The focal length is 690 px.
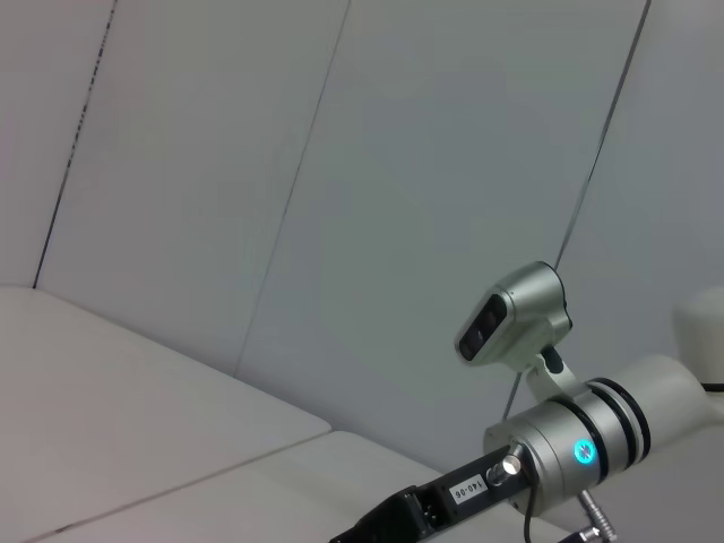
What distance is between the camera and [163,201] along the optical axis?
1.070 meters

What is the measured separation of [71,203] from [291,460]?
63.9 cm

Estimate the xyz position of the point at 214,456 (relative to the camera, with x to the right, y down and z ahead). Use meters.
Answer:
(-0.141, 0.182, 0.696)

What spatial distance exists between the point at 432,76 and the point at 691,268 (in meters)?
0.399

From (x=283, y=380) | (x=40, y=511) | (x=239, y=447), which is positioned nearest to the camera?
(x=40, y=511)

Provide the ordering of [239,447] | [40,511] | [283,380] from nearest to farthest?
[40,511] < [239,447] < [283,380]

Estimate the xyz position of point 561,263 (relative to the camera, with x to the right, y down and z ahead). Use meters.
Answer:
(0.250, -0.015, 0.836)

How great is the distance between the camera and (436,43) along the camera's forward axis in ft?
3.008

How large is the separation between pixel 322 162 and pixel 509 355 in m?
0.509

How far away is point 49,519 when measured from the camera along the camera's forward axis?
0.494 m

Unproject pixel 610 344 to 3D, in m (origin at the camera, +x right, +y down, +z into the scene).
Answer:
(0.298, 0.081, 0.810)

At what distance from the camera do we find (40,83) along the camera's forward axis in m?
1.057

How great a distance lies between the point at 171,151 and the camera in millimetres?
1069

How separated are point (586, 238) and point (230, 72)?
0.569 metres

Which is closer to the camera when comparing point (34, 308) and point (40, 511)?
point (40, 511)

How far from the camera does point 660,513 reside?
782 millimetres

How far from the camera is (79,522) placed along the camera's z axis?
50.4 centimetres

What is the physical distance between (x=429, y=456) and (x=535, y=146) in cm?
41.4

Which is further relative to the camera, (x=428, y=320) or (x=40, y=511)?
(x=428, y=320)

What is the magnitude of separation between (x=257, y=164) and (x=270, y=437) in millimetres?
412

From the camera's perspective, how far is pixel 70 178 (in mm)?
1137

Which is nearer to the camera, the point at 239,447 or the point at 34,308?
the point at 239,447

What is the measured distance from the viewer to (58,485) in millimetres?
544
